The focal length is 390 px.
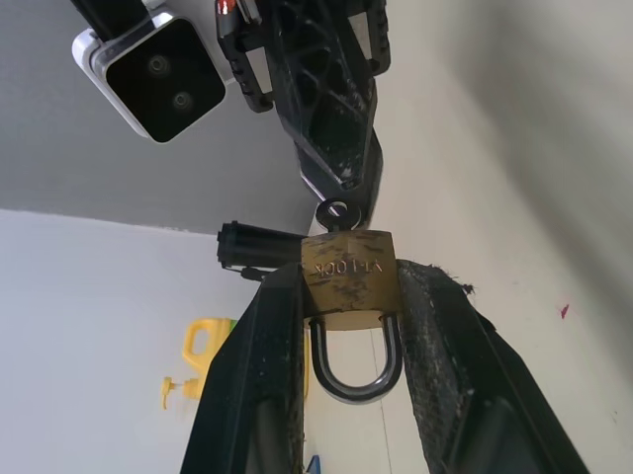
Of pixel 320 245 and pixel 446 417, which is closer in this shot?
pixel 446 417

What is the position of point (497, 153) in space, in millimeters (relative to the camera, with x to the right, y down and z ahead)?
(105, -50, 224)

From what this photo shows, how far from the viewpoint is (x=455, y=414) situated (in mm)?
61

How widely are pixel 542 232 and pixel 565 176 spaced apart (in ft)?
0.090

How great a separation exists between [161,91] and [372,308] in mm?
127

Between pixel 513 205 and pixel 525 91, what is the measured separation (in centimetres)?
6.3

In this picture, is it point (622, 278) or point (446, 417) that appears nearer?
point (446, 417)

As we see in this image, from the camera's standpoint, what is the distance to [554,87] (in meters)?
0.186

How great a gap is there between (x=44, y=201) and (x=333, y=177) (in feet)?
3.111

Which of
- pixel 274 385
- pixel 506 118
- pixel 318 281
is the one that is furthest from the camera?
pixel 506 118

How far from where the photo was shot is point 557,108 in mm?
183

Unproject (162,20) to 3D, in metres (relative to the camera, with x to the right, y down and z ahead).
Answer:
(-0.058, -0.084, 0.146)

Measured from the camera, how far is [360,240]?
98 mm

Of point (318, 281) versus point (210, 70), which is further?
point (210, 70)

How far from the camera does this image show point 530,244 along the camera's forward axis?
189mm

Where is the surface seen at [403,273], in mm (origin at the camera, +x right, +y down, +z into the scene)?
(20, 8, 92)

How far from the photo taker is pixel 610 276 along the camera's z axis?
0.145 meters

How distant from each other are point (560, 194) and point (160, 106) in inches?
7.06

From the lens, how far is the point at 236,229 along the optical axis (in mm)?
636

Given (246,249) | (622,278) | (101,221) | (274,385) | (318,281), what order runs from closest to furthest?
(274,385) → (318,281) → (622,278) → (246,249) → (101,221)

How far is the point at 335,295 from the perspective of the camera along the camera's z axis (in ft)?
0.304

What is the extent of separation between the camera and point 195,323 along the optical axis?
68.7cm

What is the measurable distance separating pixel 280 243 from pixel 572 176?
20.14 inches
